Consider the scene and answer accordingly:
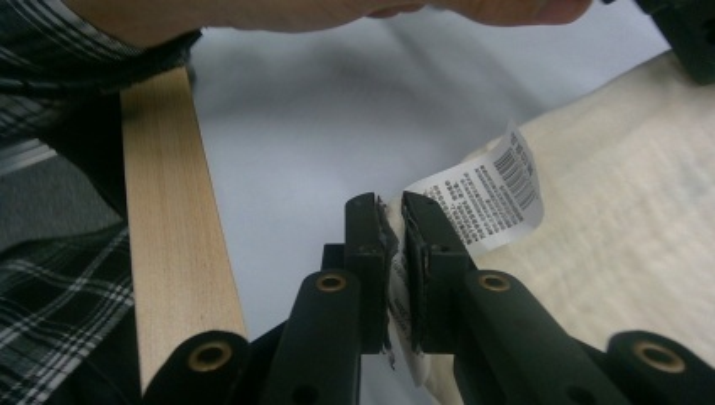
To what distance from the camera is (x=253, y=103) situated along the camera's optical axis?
0.193m

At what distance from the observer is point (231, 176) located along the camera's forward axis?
0.174 m

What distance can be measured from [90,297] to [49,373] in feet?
0.152

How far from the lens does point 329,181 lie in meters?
0.166

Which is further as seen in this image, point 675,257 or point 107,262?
point 107,262

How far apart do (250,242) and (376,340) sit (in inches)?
3.67

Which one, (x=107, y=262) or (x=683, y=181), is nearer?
(x=683, y=181)

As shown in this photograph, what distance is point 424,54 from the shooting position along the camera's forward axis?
0.196 meters

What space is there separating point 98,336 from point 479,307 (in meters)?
0.225

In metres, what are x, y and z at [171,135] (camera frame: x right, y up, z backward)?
(-0.100, 0.037, -0.197)

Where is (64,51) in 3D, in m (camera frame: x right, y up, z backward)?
(-0.115, 0.060, -0.143)

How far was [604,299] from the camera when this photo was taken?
0.439 feet

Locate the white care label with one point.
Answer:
(493, 191)

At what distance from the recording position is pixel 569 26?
7.74 inches

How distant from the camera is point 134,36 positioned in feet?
0.477

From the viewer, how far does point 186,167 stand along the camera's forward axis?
188 millimetres

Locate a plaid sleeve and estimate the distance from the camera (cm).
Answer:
(51, 296), 22.2 cm

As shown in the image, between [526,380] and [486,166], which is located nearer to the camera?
[526,380]

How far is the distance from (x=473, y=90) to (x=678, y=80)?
96mm
